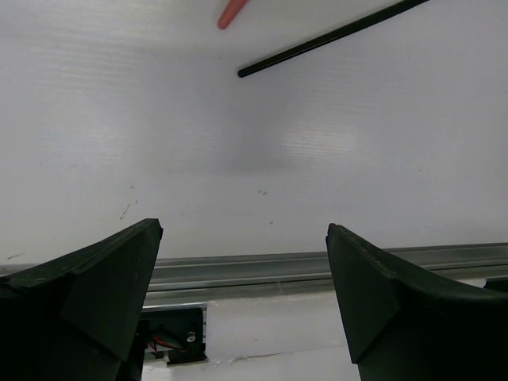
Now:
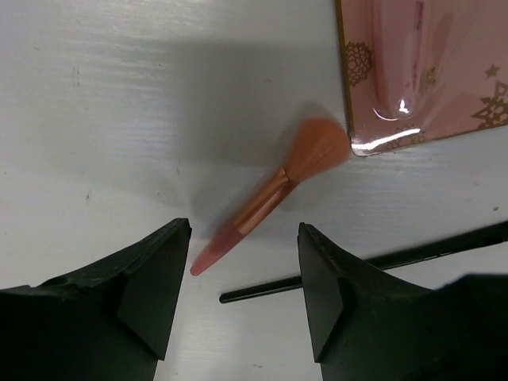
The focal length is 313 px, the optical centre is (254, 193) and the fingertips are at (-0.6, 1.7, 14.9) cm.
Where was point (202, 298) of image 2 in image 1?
[219, 77]
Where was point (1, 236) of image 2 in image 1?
out of view
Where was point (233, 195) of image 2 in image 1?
out of view
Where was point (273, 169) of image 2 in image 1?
out of view
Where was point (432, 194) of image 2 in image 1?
out of view
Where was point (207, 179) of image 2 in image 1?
out of view
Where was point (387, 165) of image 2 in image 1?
out of view
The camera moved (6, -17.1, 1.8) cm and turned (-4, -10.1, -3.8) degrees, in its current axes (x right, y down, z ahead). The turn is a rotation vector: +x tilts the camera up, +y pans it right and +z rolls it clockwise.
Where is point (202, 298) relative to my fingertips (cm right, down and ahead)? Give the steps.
Same point in image 1: (219, 77)
Lens distortion: small
With the camera's turn undone = (219, 77) rotated by (4, 10.1, 3.8) degrees = (283, 51)
Disparity in y = 51 - 298 = -247 px
Pixels from centre = 51 - 193 = -142 px
Depth = (focal length * move down - pixels from centre * move ahead) / disparity = (313 * (-17.1) - (-142) * 1.8) / (-247) = (-5352.3 - (-255.6)) / (-247) = -5096.7 / (-247) = 20.6 cm
Right of the camera = (x - centre x) * depth / focal length = (202 - 254) * 20.6 / 313 = -3.4 cm
Down from the camera = (y - centre y) * depth / focal length = (298 - 193) * 20.6 / 313 = 6.9 cm
Offset = (right, down, depth) - fingertips = (-3.4, 6.9, 20.6) - (-0.6, 1.7, 14.9) = (-2.8, 5.2, 5.7) cm
Would the fingertips close on that exact spot? no
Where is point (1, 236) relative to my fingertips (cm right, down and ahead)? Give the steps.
Same point in image 1: out of view, so can't triangulate
Depth by eye: about 17.7 cm
Right of the camera: about -14.5 cm
Down from the camera: about 2.5 cm
Offset = (right, down, depth) - fingertips = (-14.5, 2.5, 17.7) - (-0.6, 1.7, 14.9) = (-13.9, 0.8, 2.8) cm
Would the fingertips close on that exact spot? no
